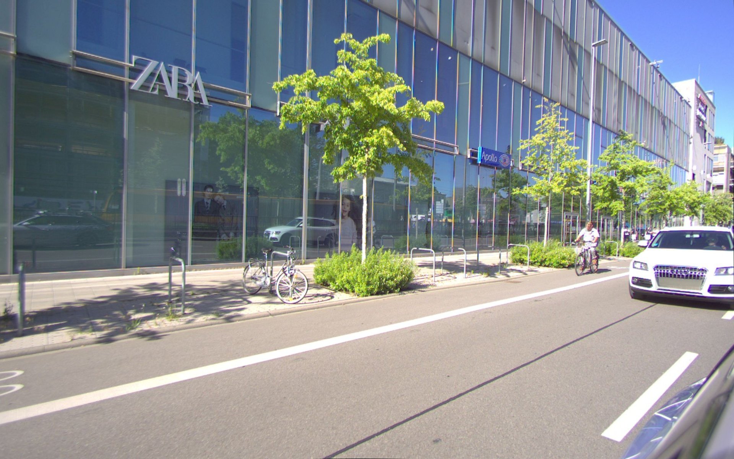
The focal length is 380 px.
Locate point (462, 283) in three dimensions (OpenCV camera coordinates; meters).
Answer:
(2.68, 1.50, 10.14)

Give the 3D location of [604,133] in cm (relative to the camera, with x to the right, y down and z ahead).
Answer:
(1877, -680, 2932)

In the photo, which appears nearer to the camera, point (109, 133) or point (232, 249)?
point (109, 133)

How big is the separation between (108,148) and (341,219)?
25.9 ft

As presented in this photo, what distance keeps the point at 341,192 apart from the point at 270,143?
126 inches

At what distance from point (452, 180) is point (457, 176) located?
10.4 inches

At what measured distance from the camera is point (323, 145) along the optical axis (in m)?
10.2

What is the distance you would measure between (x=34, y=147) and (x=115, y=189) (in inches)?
65.8

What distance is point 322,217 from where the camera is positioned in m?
22.6

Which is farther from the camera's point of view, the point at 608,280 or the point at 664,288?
the point at 608,280

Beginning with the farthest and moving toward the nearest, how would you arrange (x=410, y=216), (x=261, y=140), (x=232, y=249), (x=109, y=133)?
(x=410, y=216)
(x=232, y=249)
(x=261, y=140)
(x=109, y=133)

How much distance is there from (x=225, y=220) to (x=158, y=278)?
28.7 m

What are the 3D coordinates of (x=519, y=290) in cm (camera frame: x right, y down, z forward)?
(383, 152, 923)

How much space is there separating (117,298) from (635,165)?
2457cm

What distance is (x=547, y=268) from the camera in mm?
13970

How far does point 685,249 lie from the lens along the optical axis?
7864 mm

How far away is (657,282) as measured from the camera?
7655 mm

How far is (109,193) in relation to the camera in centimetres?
894

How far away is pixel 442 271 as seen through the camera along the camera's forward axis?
11.9 meters

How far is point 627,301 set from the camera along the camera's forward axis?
7.90 m

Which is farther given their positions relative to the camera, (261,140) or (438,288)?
(261,140)

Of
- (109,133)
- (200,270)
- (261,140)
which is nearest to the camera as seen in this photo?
(109,133)

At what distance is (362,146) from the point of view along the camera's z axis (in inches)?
363
